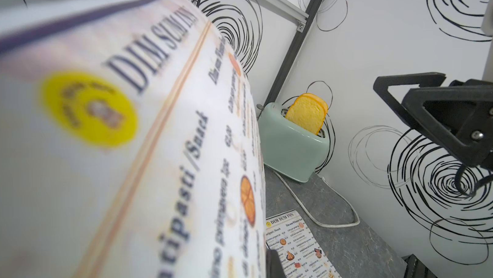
What's the bread slice at pixel <308, 110>'s width? Tell me briefly.
The estimated width of the bread slice at pixel <308, 110> is 9.9 centimeters.
i need the depth for the bread slice at pixel <308, 110>
Tell me briefly.
The camera sees the bread slice at pixel <308, 110> at a depth of 60.0 centimeters.
